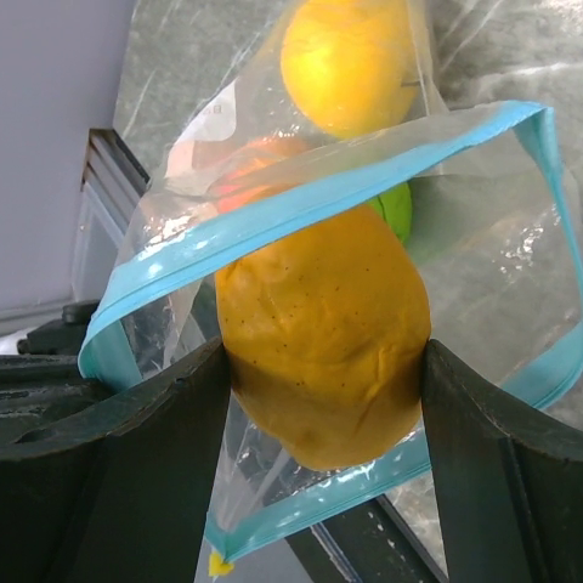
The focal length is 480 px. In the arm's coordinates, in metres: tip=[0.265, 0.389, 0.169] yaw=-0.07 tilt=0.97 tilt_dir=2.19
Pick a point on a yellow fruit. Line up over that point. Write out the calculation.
Yellow fruit: at (345, 62)
Where the gripper would land: (325, 348)
Gap right in the picture ≈ -0.075 m (as if seen from straight overhead; perspective puts the point's pixel right of the landing spot)
Gap up in the picture ≈ 0.115 m
Picture right, in the arm's axes = (cos(yaw), sin(yaw)) = (cos(-0.07), sin(-0.07)) = (0.998, -0.070)
Picture up, in the arm's axes = (-sin(yaw), cos(yaw)) = (0.070, 0.998)
Move = gap right × picture right + gap up × picture up = -0.075 × (0.998, -0.070) + 0.115 × (0.070, 0.998) = (-0.067, 0.120) m
New position = tip + move = (0.265, 0.389) + (-0.067, 0.120) = (0.198, 0.509) m
Distance to move = √((-0.067)² + 0.120²) = 0.137 m
Already lined up (within 0.02 m)? 0.137 ≥ 0.02, so no
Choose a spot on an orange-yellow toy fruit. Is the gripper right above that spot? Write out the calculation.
Orange-yellow toy fruit: at (323, 341)
Where the gripper would land: (325, 348)
Gap right in the picture ≈ 0.018 m
Gap up in the picture ≈ 0.010 m
Picture right, in the arm's axes = (cos(yaw), sin(yaw)) = (cos(-0.07), sin(-0.07)) = (0.998, -0.070)
Picture up, in the arm's axes = (-sin(yaw), cos(yaw)) = (0.070, 0.998)
Move = gap right × picture right + gap up × picture up = 0.018 × (0.998, -0.070) + 0.010 × (0.070, 0.998) = (0.019, 0.009) m
New position = tip + move = (0.265, 0.389) + (0.019, 0.009) = (0.284, 0.398) m
Distance to move = √(0.019² + 0.009²) = 0.021 m
Lined up (within 0.02 m)? 0.021 ≥ 0.02, so no
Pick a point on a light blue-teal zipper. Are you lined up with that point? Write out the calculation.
Light blue-teal zipper: at (310, 201)
Where the gripper would land: (325, 348)
Gap right in the picture ≈ 0.020 m (as if seen from straight overhead; perspective puts the point's pixel left of the landing spot)
Gap up in the picture ≈ 0.046 m
Picture right, in the arm's axes = (cos(yaw), sin(yaw)) = (cos(-0.07), sin(-0.07)) = (0.998, -0.070)
Picture up, in the arm's axes = (-sin(yaw), cos(yaw)) = (0.070, 0.998)
Move = gap right × picture right + gap up × picture up = 0.020 × (0.998, -0.070) + 0.046 × (0.070, 0.998) = (0.023, 0.045) m
New position = tip + move = (0.265, 0.389) + (0.023, 0.045) = (0.288, 0.434) m
Distance to move = √(0.023² + 0.045²) = 0.051 m
Lined up (within 0.02 m)? 0.051 ≥ 0.02, so no
